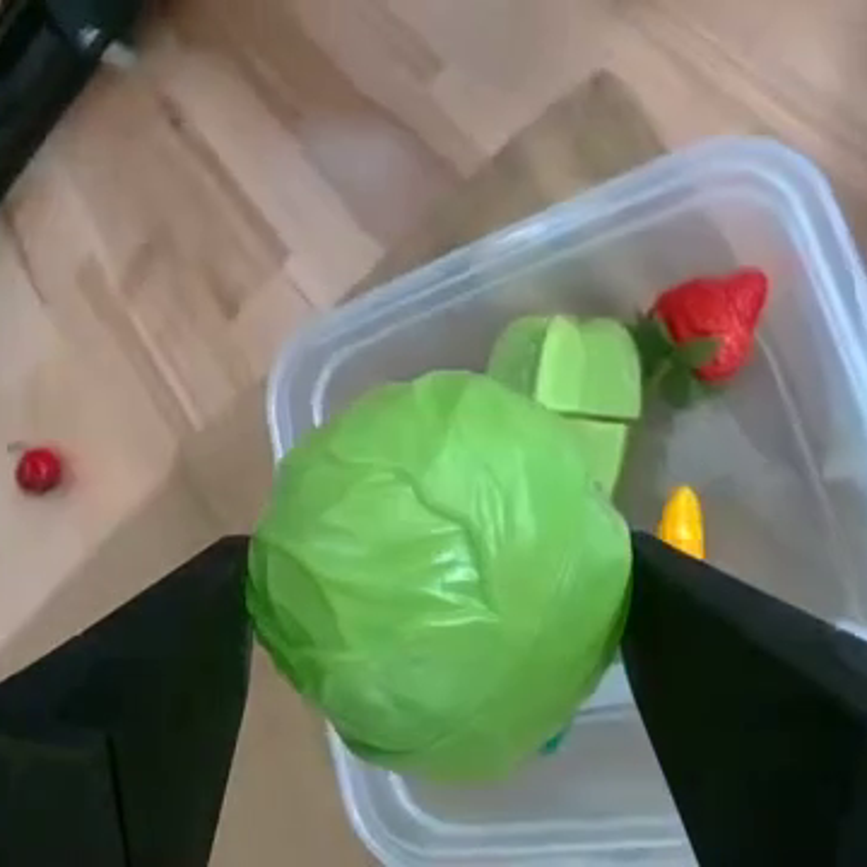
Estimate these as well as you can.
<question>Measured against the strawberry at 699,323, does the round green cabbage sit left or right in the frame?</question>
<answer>left</answer>
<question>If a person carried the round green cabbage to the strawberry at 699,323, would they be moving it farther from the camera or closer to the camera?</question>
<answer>farther</answer>
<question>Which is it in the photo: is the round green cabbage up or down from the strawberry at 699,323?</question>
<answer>down</answer>
